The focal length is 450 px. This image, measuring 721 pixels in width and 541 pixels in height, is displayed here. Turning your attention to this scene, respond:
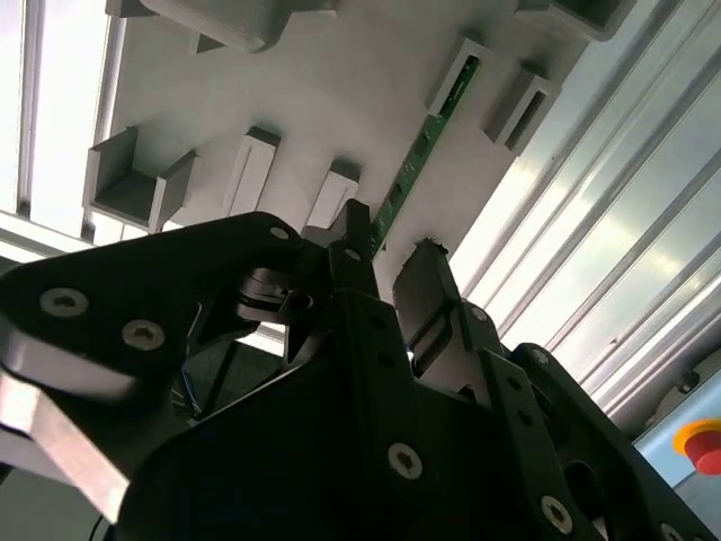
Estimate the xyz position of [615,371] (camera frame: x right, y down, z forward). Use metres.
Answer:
(0.193, 0.078, 0.333)

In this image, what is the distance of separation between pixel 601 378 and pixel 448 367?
0.28 meters

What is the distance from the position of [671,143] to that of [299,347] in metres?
0.25

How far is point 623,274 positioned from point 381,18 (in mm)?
216

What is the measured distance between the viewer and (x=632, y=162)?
248 mm

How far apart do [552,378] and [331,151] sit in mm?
171

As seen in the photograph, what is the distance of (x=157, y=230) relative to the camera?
23.4cm

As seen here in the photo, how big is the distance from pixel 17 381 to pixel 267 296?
54 millimetres

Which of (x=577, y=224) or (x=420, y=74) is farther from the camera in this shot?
(x=577, y=224)

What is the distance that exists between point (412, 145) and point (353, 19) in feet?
0.22

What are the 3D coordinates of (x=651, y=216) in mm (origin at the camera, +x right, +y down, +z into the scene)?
(176, -31, 265)

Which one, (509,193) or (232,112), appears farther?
(509,193)

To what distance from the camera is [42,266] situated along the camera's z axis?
6.9 cm

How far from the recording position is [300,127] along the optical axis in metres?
0.23

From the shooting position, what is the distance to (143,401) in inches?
2.56

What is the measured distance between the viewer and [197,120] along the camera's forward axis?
236 mm

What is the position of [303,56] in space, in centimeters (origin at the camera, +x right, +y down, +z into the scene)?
(-2.7, -10.4, 21.8)

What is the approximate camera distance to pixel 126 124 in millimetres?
240

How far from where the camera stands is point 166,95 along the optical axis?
0.754 feet

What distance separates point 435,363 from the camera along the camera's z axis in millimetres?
118

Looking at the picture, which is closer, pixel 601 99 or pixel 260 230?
pixel 260 230

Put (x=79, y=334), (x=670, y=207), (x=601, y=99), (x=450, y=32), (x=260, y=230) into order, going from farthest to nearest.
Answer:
(x=670, y=207)
(x=601, y=99)
(x=450, y=32)
(x=260, y=230)
(x=79, y=334)

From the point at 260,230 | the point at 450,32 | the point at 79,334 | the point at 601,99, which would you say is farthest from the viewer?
the point at 601,99
